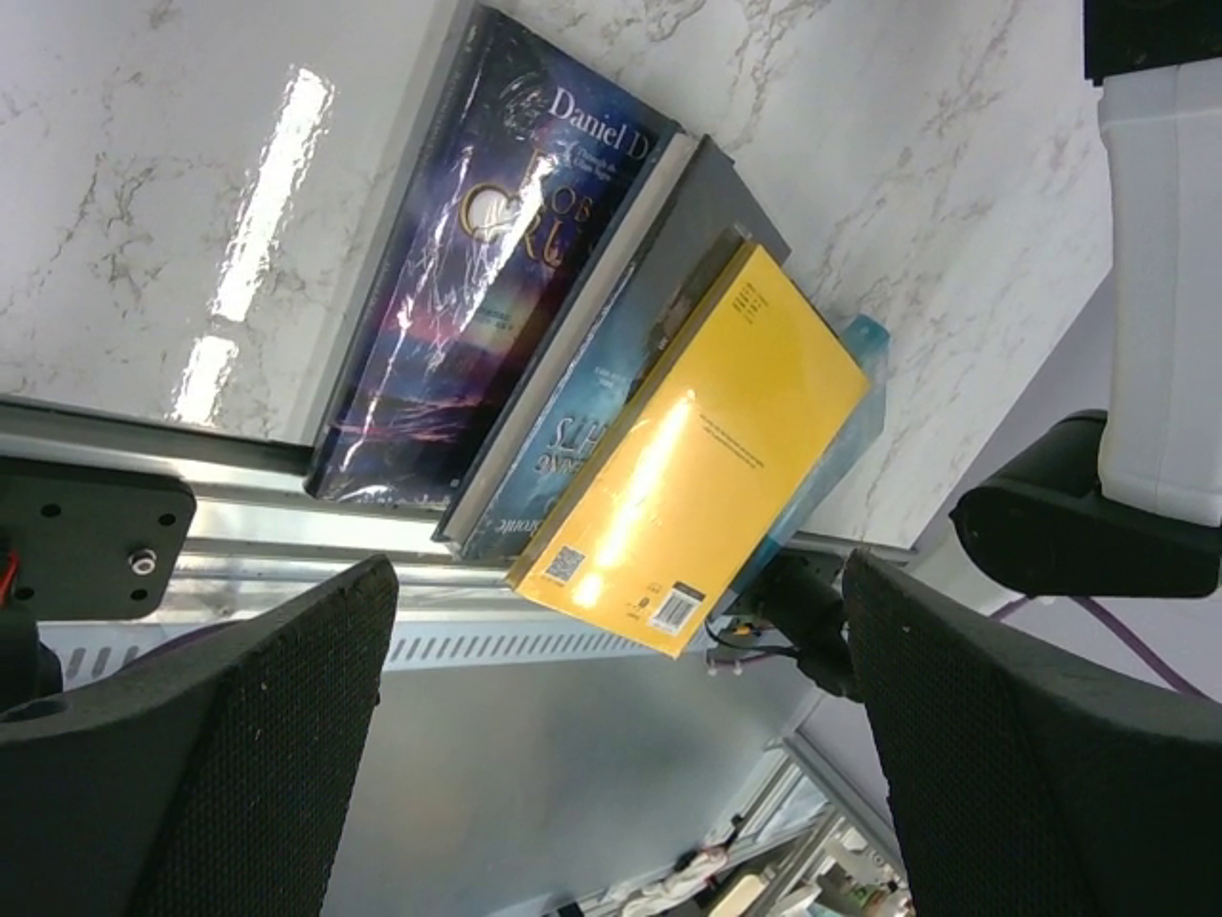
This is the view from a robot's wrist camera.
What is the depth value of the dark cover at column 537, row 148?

That's 30.8 centimetres.

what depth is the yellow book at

Estimated at 41.6 centimetres.

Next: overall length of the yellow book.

21.4 centimetres end to end.

